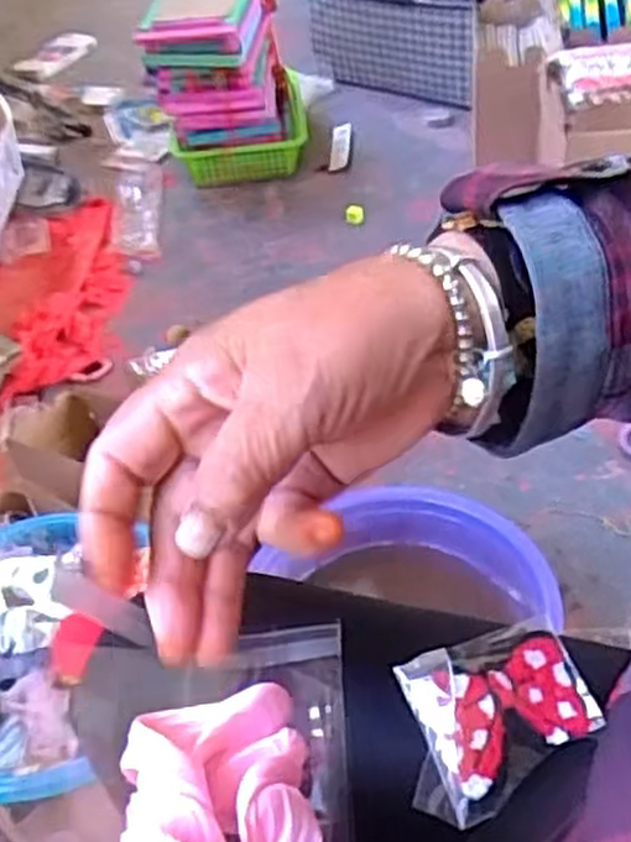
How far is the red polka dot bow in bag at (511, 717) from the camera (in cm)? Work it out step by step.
Opposite edges: (418, 776), (604, 718)
Real span ≈ 8.1 cm
Apparent span = √((604 - 418)² + (776 - 718)²) = 195 px
Focal length ≈ 910 px
Distance from the camera = focal length × real span / apparent span = 910 × 8.1 / 195 = 37.8 cm
